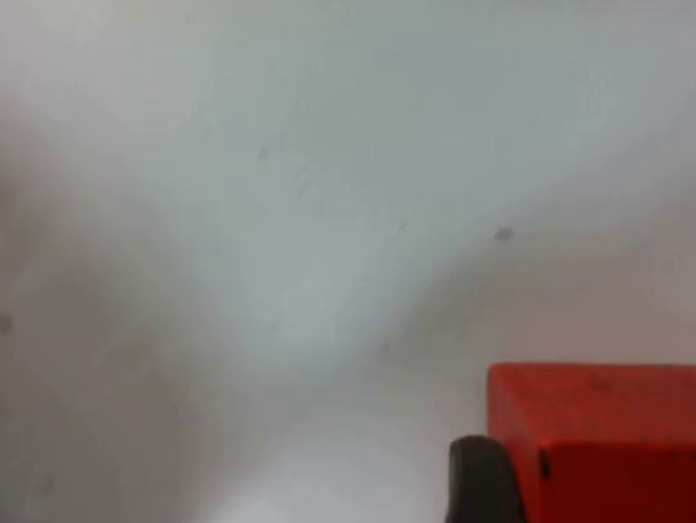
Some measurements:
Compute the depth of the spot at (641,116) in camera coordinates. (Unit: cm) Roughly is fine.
Its depth is about 13 cm.
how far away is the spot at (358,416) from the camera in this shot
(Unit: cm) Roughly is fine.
Depth: 14 cm.
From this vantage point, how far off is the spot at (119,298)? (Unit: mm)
About 142 mm.
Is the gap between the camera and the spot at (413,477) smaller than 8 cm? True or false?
False.
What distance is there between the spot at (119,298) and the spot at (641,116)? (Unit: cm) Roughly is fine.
~10 cm
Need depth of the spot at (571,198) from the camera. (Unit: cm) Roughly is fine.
The camera is 13 cm from the spot at (571,198).
